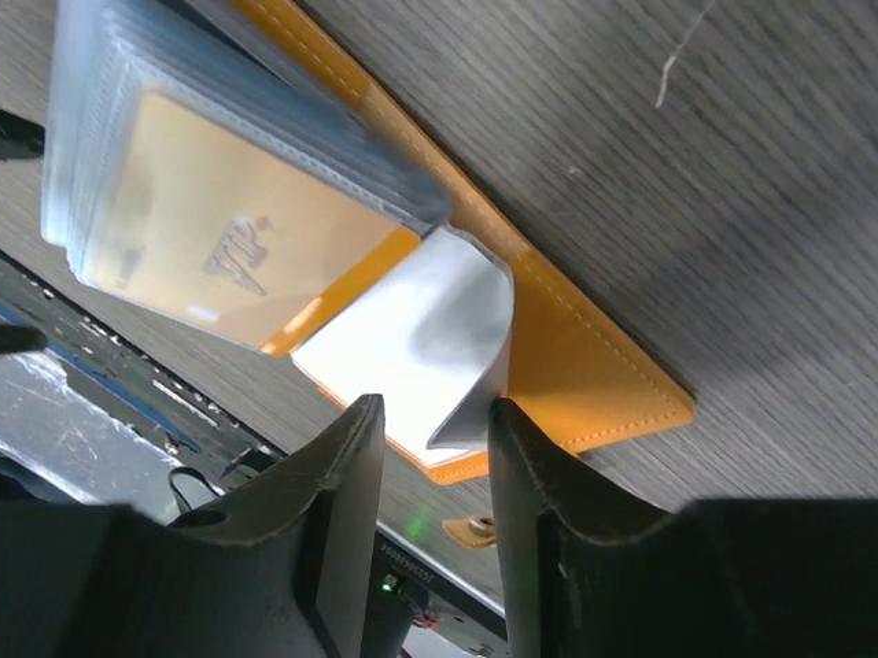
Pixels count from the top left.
* **the top sleeve near column 213, row 240 distance (gripper tips):** 0.065 metres.
* **the curled grey sleeve near column 452, row 329 forward separation from the jaw tips along the gripper's pointing direction:** 0.006 metres.
* **lateral correction for the curled grey sleeve near column 452, row 329:** 0.005 metres right.
